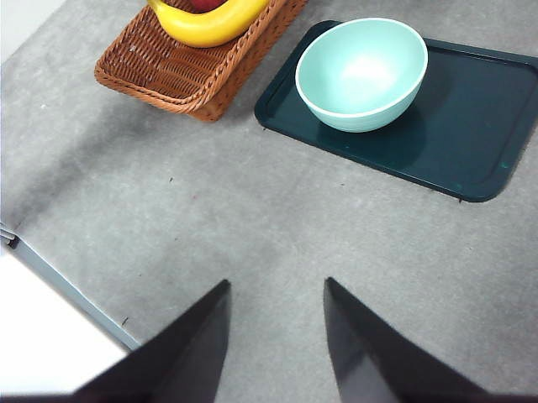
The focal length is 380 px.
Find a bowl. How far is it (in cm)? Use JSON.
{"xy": [361, 75], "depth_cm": 40.3}
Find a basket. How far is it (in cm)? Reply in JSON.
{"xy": [186, 76], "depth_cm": 50.2}
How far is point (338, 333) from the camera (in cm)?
10.1
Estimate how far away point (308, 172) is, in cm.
38.8
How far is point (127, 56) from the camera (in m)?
0.50
